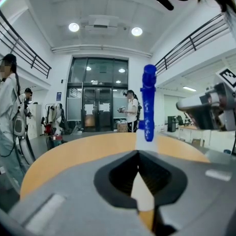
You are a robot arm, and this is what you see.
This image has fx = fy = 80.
Along the optical axis, the point at (161, 122) lies beyond the point at (161, 71) by 117 centimeters.
Between the point at (96, 69) and the point at (187, 86), the greater distance from the camera belongs to the point at (96, 69).
The point at (130, 47) sits 302 centimeters from the camera.
Along the camera's viewing axis, the point at (93, 93) is 351 centimeters out.
Measured from the camera, the point at (74, 71) is 331 centimeters away.
